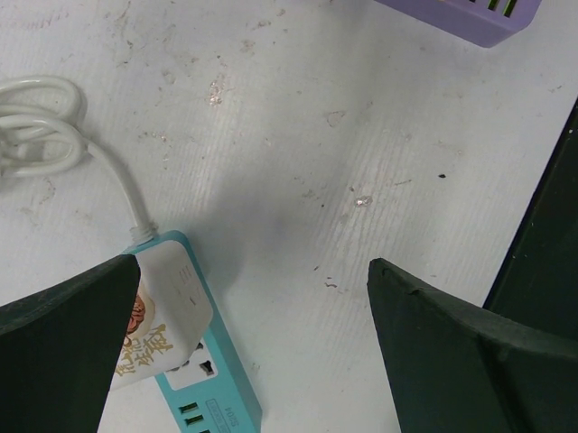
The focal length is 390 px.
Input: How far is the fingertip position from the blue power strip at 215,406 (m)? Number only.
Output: 0.155
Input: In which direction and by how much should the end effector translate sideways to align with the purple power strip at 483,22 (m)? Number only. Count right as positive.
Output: 0.126
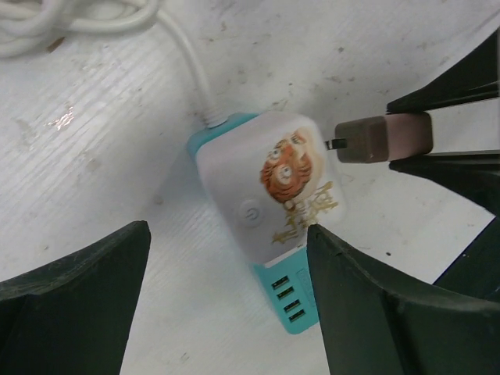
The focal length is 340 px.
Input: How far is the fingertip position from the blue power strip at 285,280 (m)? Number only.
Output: 0.103
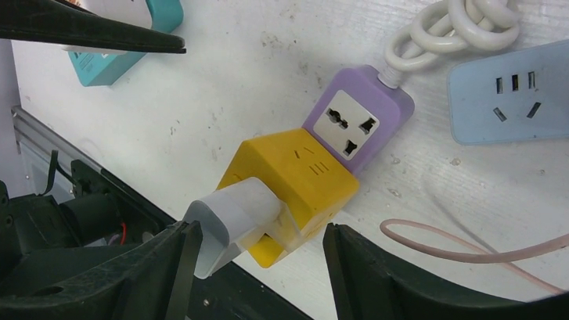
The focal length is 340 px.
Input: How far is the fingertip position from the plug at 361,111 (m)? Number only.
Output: 0.106
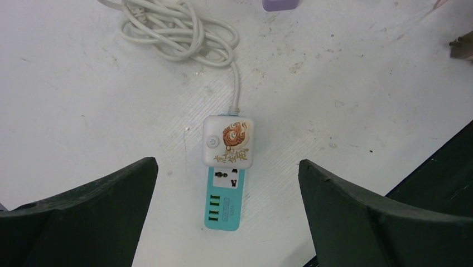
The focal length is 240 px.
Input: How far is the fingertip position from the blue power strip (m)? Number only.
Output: 0.190
